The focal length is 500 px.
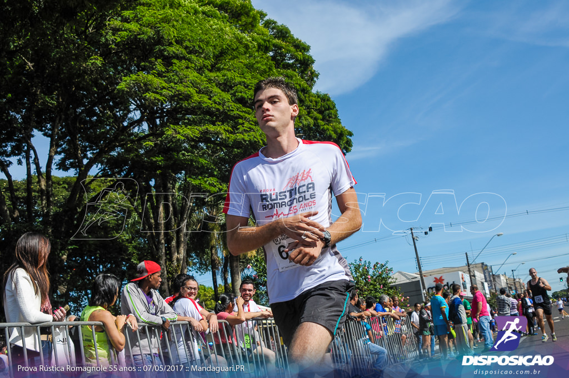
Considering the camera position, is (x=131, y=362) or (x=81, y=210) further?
(x=81, y=210)

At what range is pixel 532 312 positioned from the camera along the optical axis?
15.2 m

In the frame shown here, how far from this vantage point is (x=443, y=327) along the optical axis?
1177 cm

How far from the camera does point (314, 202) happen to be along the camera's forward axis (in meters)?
2.63

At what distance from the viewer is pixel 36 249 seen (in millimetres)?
4281

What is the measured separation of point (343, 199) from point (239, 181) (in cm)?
59

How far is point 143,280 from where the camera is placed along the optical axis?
6098 millimetres

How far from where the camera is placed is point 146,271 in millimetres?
6082

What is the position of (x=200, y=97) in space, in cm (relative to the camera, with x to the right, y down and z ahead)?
(-254, -277, 1520)

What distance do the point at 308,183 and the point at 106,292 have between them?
10.6ft

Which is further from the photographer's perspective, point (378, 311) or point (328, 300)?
point (378, 311)

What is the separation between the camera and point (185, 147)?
49.2 ft

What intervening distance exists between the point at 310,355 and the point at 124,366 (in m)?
2.68

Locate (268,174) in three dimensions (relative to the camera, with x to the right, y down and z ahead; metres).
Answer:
(-0.09, -0.08, 2.75)

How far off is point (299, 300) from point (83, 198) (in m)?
16.9

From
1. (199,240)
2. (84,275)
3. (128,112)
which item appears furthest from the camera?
(199,240)

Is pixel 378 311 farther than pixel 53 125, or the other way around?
pixel 53 125

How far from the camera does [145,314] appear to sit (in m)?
5.26

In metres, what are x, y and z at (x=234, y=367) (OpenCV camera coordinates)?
(-0.45, 1.58, 4.48)

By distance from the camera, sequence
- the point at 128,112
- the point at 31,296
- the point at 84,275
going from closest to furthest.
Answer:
the point at 31,296, the point at 128,112, the point at 84,275

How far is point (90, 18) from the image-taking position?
45.8 feet

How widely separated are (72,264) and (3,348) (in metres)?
16.1

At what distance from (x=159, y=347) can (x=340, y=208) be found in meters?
3.03
